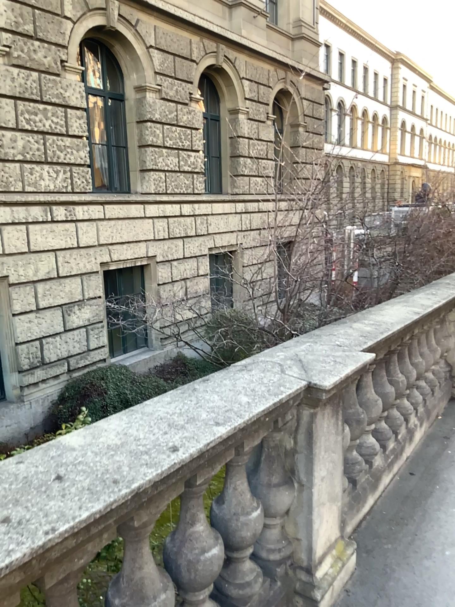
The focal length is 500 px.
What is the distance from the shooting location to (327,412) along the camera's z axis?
2070mm

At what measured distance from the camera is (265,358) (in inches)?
81.2

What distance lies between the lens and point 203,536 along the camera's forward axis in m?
1.62

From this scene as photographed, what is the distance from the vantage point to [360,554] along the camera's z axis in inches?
95.7

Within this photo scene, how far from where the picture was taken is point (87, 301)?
4.23 metres

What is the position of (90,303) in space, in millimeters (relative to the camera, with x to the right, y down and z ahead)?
(-1153, 56, 4238)

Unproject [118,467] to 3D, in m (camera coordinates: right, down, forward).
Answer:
(-0.25, 0.39, 1.15)

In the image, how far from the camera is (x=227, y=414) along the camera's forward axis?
58.1 inches

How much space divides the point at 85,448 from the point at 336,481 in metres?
1.29

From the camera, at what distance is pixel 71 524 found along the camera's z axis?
0.96m

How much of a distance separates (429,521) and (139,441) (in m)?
2.14

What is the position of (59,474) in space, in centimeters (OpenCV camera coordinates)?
(-37, 39, 110)

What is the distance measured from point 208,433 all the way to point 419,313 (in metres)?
2.03

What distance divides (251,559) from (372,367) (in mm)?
1321

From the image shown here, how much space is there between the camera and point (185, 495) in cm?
152

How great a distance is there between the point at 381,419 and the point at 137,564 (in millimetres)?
2091

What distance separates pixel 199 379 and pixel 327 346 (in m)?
0.73

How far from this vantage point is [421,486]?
10.1 feet
